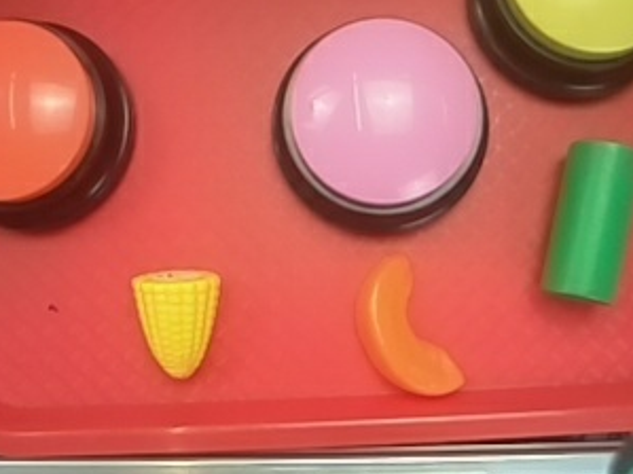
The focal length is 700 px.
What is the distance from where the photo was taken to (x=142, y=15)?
0.307 metres

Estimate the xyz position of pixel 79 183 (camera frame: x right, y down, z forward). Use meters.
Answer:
(-0.093, -0.021, 0.278)

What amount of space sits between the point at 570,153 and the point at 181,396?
0.187 metres

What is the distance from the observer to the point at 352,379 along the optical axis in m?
0.285

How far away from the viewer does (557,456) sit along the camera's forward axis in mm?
275

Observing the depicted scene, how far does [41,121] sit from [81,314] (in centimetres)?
7.9

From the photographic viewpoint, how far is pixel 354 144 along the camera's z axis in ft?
0.860

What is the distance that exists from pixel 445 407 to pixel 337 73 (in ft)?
0.449

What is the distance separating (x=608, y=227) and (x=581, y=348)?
0.178 ft

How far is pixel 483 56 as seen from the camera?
298 millimetres

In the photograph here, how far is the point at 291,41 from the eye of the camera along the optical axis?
11.92 inches

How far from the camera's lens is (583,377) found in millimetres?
283

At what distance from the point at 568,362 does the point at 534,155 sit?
8.8 cm

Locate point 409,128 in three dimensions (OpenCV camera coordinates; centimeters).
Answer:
(3.4, -4.0, 26.1)

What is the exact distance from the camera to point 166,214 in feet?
0.969

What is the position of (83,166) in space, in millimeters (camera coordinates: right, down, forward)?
(-90, -27, 273)

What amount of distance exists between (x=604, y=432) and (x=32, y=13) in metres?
0.300

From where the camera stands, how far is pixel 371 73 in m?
0.263
